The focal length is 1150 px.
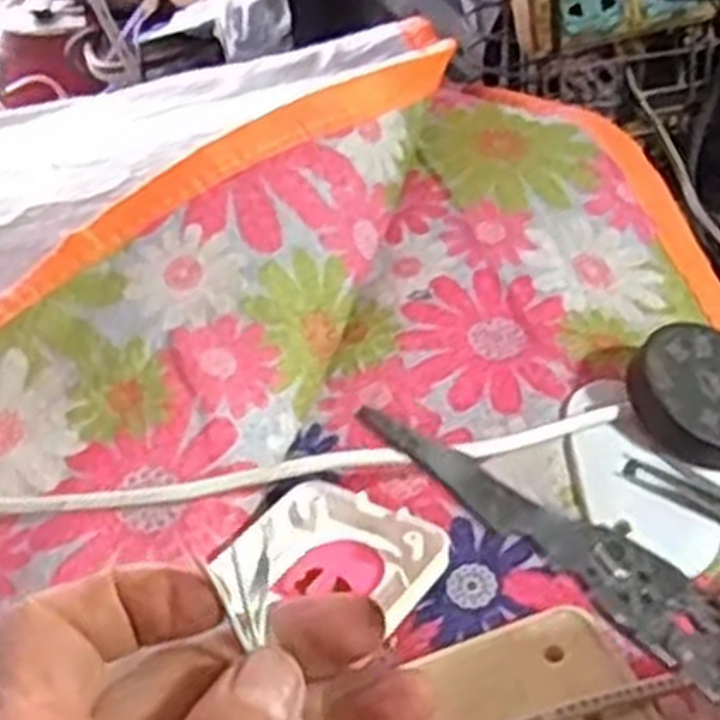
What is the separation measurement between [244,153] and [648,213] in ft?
0.618

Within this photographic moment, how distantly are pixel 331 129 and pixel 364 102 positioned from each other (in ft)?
0.074

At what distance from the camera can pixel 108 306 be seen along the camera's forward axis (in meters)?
0.417

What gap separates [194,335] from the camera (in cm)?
41.5

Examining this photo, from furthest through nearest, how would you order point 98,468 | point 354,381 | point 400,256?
1. point 400,256
2. point 354,381
3. point 98,468

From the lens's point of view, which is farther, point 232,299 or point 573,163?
point 573,163

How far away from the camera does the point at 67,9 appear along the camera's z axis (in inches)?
90.63

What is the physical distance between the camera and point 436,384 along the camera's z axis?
434 millimetres

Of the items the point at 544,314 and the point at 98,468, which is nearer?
the point at 98,468

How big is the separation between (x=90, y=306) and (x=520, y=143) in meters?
0.227

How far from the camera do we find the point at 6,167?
578 mm

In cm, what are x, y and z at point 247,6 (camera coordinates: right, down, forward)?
(-18.1, -57.3, 185.1)

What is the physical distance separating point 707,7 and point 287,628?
1.399ft

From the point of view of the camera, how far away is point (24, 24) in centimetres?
234.9

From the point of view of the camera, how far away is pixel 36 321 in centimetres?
41.8

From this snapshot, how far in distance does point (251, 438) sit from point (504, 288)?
5.13 inches

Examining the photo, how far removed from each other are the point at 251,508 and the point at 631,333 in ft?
0.557

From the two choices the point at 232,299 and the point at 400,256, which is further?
the point at 400,256

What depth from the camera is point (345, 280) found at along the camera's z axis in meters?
0.448

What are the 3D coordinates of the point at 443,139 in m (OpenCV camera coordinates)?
(0.040, -0.105, 0.542)

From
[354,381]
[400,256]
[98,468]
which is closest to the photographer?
[98,468]

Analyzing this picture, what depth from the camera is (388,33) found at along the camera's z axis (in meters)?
0.670

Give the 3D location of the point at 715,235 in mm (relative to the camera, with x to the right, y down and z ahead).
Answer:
(175, -61, 555)
